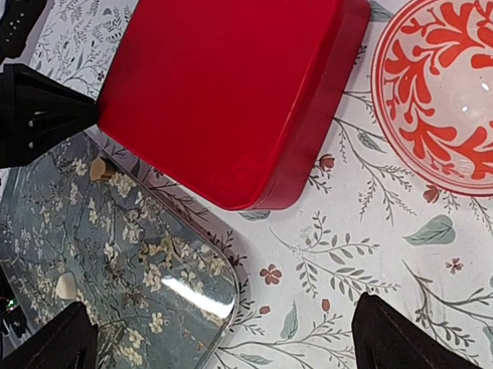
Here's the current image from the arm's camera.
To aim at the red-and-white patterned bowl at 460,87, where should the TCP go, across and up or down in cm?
Right by 14.8 cm, up by 4.5 cm.
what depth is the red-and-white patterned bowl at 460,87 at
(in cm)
17.5 cm.
